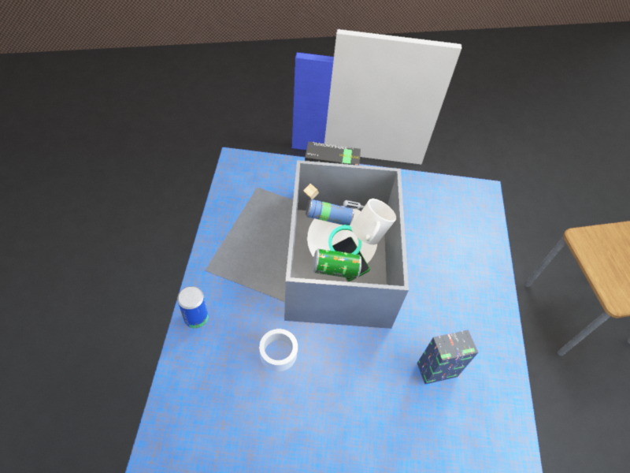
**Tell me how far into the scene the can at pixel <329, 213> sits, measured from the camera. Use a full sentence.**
The picture puts the can at pixel <329, 213> at a depth of 144 cm.

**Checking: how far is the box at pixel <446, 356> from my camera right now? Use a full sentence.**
From where the picture was taken, the box at pixel <446, 356> is about 118 cm away.

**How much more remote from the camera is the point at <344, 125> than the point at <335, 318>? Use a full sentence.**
Relative to the camera, the point at <344, 125> is deeper than the point at <335, 318> by 151 cm.

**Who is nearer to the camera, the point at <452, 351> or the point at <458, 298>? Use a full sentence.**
Between the point at <452, 351> and the point at <458, 298>, the lens is nearest to the point at <452, 351>.

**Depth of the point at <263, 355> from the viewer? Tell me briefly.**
The point at <263, 355> is at a depth of 128 cm.

